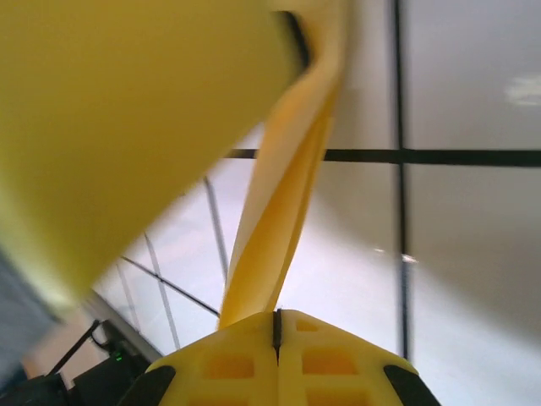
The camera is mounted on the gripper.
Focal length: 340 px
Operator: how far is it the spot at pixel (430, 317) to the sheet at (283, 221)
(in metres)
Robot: 0.054
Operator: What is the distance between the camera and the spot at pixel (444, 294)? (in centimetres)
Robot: 9.5
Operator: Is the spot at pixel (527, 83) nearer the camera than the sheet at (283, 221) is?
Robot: Yes.
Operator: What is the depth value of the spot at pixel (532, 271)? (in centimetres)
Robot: 7.8
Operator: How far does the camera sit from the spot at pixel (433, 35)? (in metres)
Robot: 0.077
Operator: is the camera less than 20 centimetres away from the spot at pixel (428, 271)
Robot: Yes.
